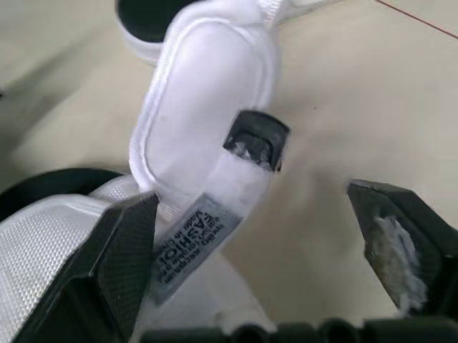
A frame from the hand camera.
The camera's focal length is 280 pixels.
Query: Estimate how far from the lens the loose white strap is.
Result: ~3 inches
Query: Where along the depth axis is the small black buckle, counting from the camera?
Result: ~3 inches
